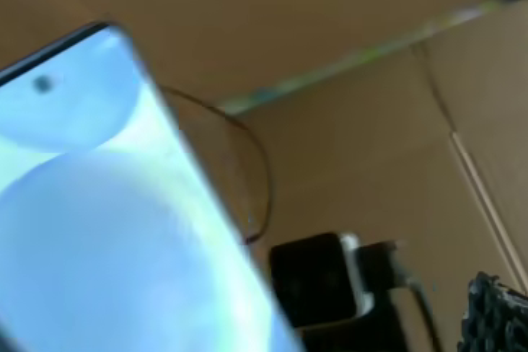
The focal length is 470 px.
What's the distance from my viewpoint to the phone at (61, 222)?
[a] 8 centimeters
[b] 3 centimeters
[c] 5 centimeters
a
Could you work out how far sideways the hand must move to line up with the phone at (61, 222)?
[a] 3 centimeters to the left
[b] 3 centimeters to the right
a
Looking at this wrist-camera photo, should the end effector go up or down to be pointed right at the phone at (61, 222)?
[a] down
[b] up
b
